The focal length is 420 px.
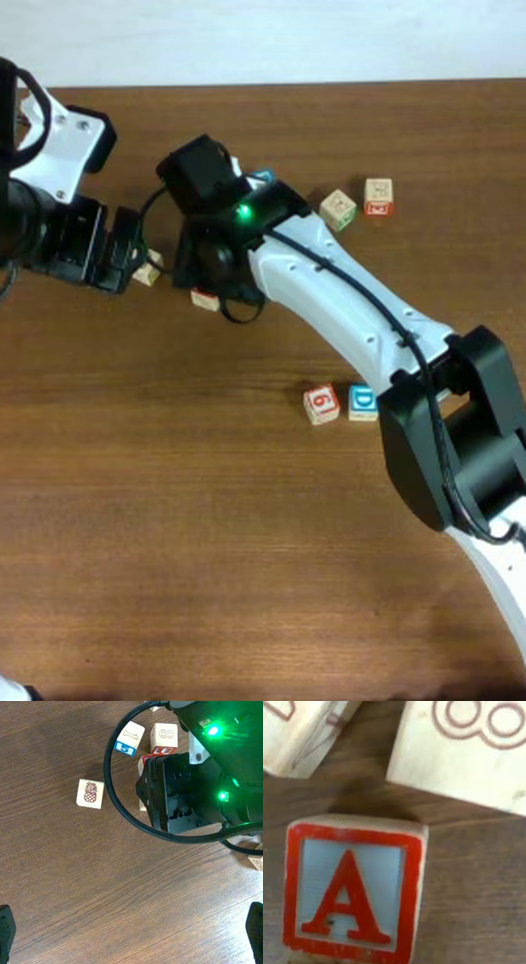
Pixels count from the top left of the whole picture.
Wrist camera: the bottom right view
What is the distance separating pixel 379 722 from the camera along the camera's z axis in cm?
11.7

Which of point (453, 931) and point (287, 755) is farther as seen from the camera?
point (453, 931)

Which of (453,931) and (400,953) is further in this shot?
(453,931)

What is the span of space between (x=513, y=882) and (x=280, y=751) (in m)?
0.07

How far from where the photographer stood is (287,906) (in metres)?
0.09

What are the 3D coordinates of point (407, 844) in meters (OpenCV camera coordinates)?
(0.002, 0.003, 0.086)

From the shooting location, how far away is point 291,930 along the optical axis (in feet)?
0.30

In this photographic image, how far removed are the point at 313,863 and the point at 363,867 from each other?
0.01 m

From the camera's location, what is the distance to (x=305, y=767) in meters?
0.11

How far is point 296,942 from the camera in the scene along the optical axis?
0.297 feet

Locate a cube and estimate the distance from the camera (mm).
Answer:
(351, 891), 88 mm

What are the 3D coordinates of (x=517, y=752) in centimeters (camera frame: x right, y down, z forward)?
(2.3, -1.5, 8.4)

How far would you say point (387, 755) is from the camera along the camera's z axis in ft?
0.38

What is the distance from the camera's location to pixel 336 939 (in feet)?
0.29

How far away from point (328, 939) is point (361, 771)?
0.05 metres

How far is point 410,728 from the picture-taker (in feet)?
0.28

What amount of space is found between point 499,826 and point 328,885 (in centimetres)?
5.2
